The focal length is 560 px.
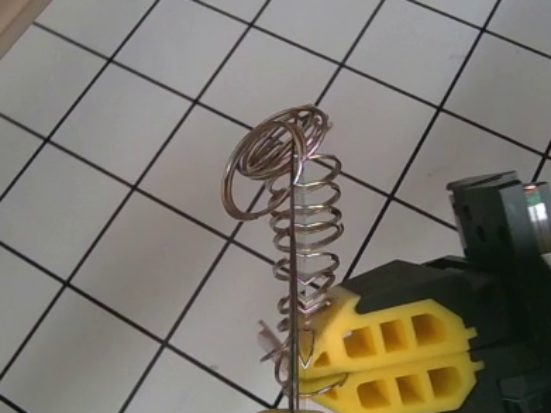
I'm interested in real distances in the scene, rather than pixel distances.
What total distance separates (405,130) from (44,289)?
341mm

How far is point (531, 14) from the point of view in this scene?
0.544 metres

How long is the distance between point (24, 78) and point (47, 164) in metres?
0.101

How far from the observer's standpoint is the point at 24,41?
0.565 meters

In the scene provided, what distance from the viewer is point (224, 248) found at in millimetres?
469

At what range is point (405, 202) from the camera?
18.71 inches

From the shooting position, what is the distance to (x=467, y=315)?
181mm

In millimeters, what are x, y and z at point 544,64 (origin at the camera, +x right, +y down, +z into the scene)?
(251, -133, 521)

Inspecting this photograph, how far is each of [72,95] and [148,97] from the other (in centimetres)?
7.4

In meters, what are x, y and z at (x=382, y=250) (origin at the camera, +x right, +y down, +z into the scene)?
(0.089, 0.037, 0.460)

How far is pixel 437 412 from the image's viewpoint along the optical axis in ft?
0.603

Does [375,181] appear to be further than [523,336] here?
Yes

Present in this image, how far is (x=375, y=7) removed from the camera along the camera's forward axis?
1.829 feet

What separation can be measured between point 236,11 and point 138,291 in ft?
0.961

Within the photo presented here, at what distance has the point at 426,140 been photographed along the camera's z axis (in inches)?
19.57

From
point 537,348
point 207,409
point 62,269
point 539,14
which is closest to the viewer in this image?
point 537,348

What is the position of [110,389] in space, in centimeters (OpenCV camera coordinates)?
(-12.9, 14.3, 42.9)

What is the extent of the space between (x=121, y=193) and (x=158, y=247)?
0.062 m

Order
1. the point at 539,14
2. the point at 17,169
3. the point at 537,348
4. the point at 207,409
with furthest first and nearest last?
the point at 539,14
the point at 17,169
the point at 207,409
the point at 537,348

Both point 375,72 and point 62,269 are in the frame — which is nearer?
point 62,269

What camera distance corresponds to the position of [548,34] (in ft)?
1.752

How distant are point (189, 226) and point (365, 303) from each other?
0.310 metres
